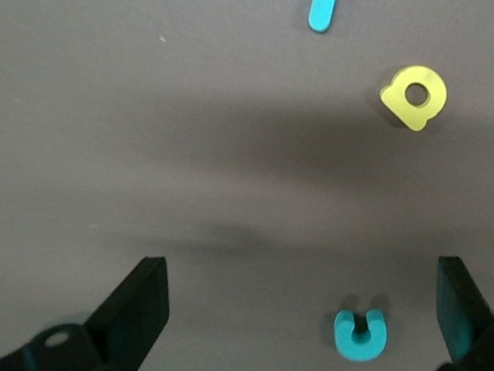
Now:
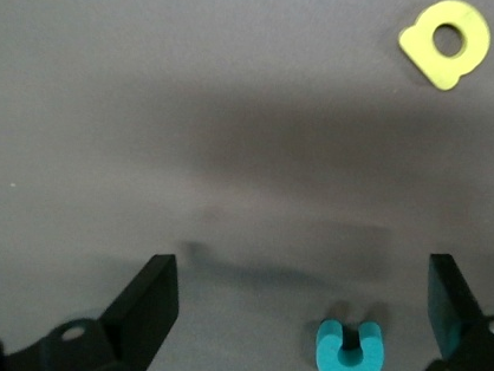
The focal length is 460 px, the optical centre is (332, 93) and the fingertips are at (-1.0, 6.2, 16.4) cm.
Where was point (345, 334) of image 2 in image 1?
[356, 320]
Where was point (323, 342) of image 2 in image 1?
[339, 327]
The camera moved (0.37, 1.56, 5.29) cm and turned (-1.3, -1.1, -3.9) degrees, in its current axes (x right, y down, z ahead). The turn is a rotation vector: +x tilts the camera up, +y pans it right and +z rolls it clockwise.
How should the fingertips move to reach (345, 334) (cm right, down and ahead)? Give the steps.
Match in image 1: (356, 320)
Lens distortion: small
Corrected for the turn = (356, 320) rotated by (1.3, 1.1, 3.9) degrees = (350, 309)
Parallax in y = 309 - 334 = -25 px
Pixels from centre = 309 - 93 = 216 px
Depth = (focal length * move down - pixels from centre * move ahead) / parallax = (460 * 1.56 - 216 * 5.29) / (-25) = (717.6 - 1142.64) / (-25) = -425.04 / (-25) = 17.0 cm
Right of the camera = (x - centre x) * depth / focal length = (345 - 332) * 17.0 / 460 = 0.5 cm
Down from the camera = (y - centre y) * depth / focal length = (334 - 93) * 17.0 / 460 = 8.9 cm
Offset = (right, down, depth) - fingertips = (0.5, 8.9, 17.0) - (-1.0, 6.2, 16.4) = (1.5, 2.7, 0.6) cm
Would the fingertips close on that exact spot? no
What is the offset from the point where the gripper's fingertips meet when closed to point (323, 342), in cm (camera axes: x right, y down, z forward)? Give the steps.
Match in image 1: (339, 327)
Lens distortion: small
Corrected for the turn = (339, 327) rotated by (1.3, 1.1, 3.9) degrees = (332, 314)
Parallax in y = 314 - 342 = -28 px
Pixels from centre = 314 - 93 = 221 px
Depth = (focal length * move down - pixels from centre * move ahead) / parallax = (460 * 1.56 - 221 * 5.29) / (-28) = (717.6 - 1169.09) / (-28) = -451.49 / (-28) = 16.1 cm
Right of the camera = (x - centre x) * depth / focal length = (323 - 332) * 16.1 / 460 = -0.3 cm
Down from the camera = (y - centre y) * depth / focal length = (342 - 93) * 16.1 / 460 = 8.7 cm
Offset = (right, down, depth) - fingertips = (-0.3, 8.7, 16.1) - (-1.0, 6.2, 16.4) = (0.7, 2.5, -0.3) cm
Would the fingertips close on that exact spot? no
